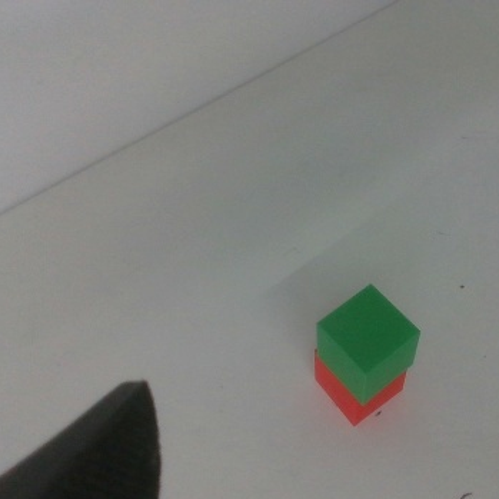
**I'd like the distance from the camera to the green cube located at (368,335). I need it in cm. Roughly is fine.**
42cm

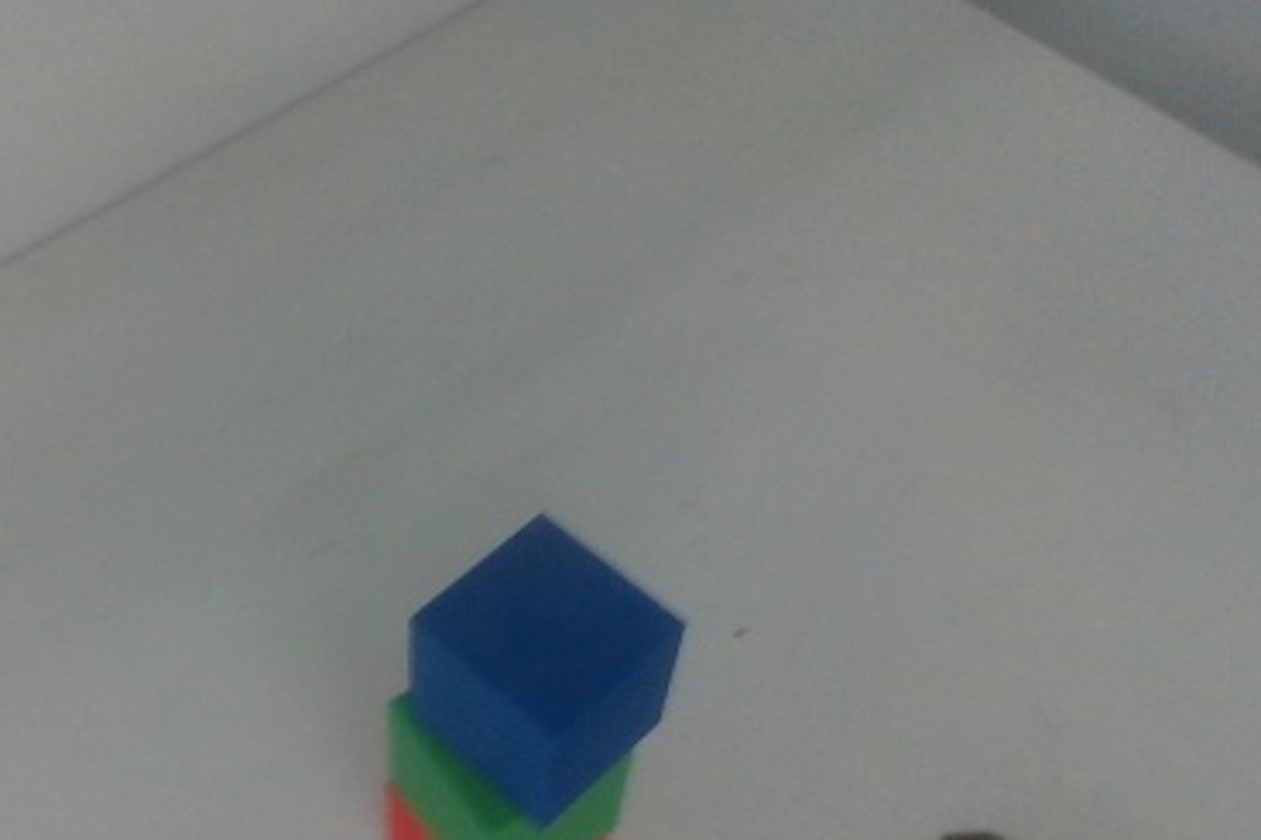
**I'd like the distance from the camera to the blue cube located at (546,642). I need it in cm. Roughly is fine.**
38cm

